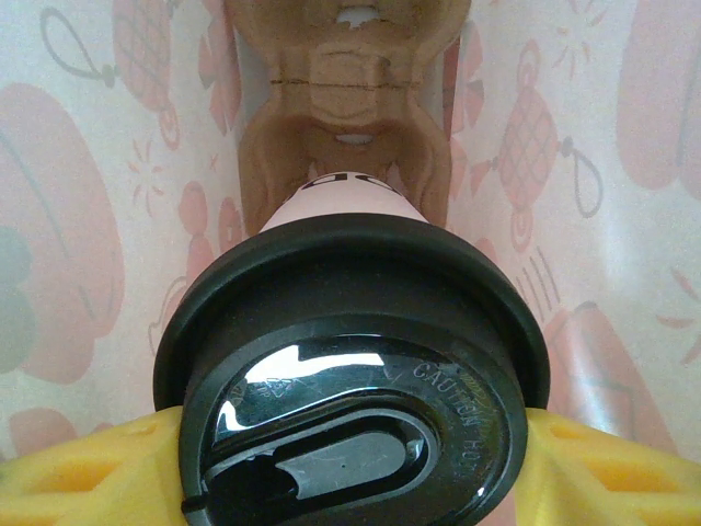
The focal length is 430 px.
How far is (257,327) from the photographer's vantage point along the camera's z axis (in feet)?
0.236

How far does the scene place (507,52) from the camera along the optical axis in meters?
0.152

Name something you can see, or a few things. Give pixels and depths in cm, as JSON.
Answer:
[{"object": "takeout coffee", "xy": [351, 329], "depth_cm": 7.0}, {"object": "brown cardboard holder", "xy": [345, 110], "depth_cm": 21.6}]

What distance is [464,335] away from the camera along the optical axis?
0.239 ft

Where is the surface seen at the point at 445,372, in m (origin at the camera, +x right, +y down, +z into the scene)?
(0.016, 0.018, 0.074)

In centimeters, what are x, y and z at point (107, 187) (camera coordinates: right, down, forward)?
(-5.8, -1.9, 10.2)

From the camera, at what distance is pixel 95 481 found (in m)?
0.069

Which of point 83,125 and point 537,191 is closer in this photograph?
point 83,125

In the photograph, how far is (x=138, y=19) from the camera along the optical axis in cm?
11.4

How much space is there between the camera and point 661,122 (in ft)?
0.266

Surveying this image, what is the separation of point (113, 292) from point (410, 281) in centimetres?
7.4

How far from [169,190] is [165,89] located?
3.1cm

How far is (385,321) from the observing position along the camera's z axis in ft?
0.228

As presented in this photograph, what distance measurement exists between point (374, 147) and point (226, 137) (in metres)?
0.085

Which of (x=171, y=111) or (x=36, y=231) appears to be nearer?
(x=36, y=231)

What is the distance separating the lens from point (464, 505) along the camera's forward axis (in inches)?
3.56

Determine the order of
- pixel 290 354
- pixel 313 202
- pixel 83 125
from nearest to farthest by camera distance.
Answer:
pixel 290 354 → pixel 83 125 → pixel 313 202

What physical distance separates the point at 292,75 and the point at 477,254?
0.173 metres
